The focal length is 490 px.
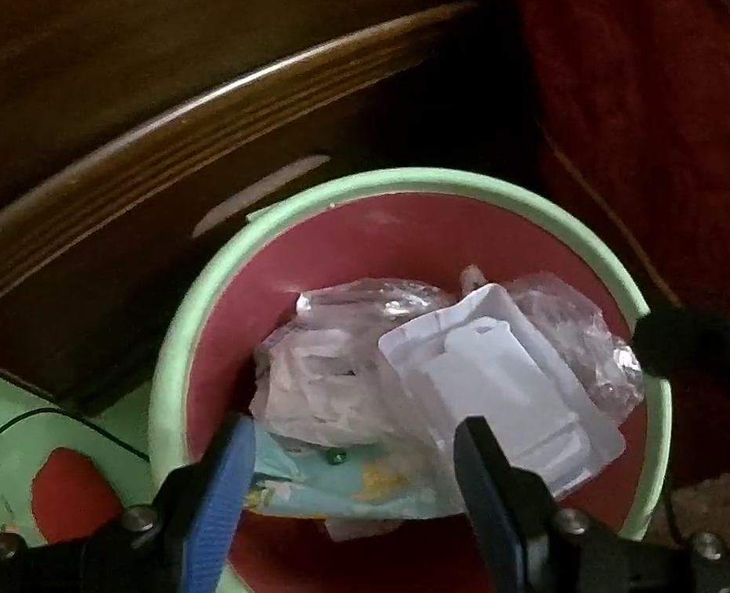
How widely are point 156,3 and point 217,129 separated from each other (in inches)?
3.23

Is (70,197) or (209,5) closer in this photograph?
(209,5)

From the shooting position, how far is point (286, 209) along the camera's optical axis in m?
0.213

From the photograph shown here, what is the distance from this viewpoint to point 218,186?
243mm

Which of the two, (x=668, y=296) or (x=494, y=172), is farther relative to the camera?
(x=494, y=172)

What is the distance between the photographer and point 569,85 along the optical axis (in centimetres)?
29.0

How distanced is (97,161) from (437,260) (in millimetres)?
195

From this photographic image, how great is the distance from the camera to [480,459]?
0.098 meters

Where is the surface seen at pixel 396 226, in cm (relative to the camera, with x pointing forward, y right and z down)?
(26.1, 1.7, -3.8)

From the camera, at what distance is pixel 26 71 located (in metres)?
0.107

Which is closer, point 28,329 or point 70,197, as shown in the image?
point 70,197

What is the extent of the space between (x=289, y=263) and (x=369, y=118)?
11.9cm

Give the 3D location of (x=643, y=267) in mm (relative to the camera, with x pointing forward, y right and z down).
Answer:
(330, 216, -23)

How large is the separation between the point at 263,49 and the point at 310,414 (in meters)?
0.168

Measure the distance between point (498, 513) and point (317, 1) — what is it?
0.642 ft

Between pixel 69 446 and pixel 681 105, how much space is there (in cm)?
54.4

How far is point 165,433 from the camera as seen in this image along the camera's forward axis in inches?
6.20

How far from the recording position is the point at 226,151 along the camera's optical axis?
222 mm

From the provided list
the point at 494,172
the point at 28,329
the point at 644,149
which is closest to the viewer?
the point at 28,329

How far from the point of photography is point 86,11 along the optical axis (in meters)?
0.107

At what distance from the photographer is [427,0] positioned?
0.225 metres

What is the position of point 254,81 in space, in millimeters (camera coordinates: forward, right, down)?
(194, -48, -95)

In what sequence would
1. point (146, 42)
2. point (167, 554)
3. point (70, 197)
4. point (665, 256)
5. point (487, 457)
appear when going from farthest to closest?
point (665, 256), point (70, 197), point (146, 42), point (487, 457), point (167, 554)
